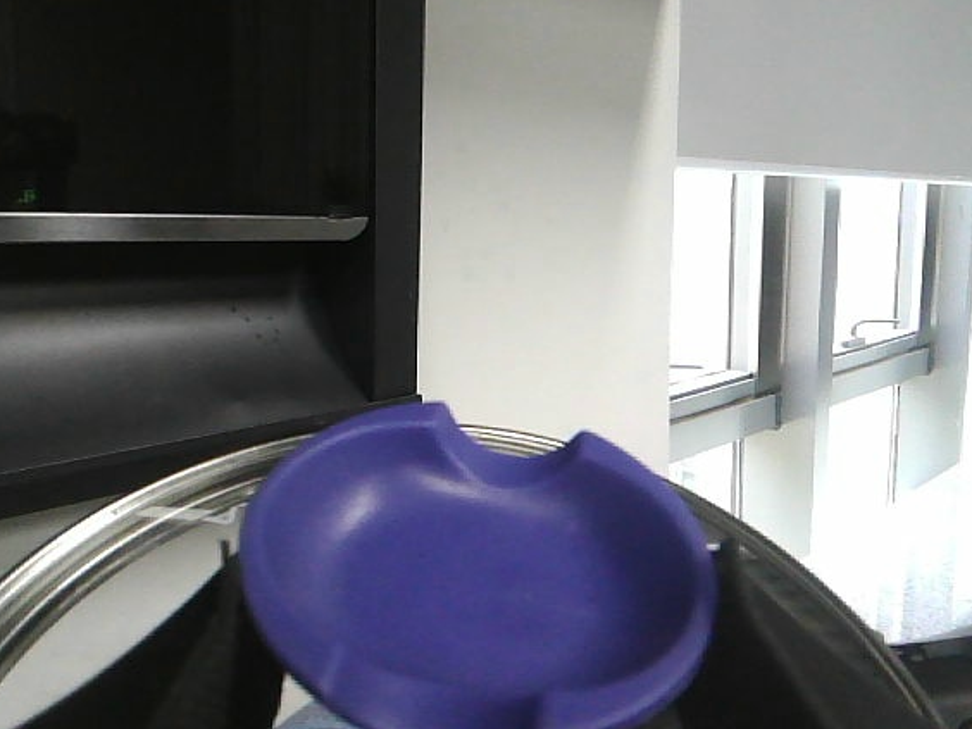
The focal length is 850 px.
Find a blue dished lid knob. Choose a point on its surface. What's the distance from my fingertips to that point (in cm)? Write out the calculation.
Where the fingertips would meet: pixel (485, 605), depth ≈ 11.6 cm
Blue dished lid knob: pixel (481, 604), depth ≈ 11.0 cm
Ahead = object depth - fingertip depth = 11.0 - 11.6 = -0.6 cm
Right of the fingertips ≈ -0.1 cm
Down from the fingertips ≈ -0.2 cm
Distance = √(ahead² + right² + down²) = √((-0.6)² + (-0.1)² + (-0.2)²) = 0.6 cm
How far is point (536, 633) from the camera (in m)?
0.107
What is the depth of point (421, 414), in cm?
13.0
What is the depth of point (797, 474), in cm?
172.5
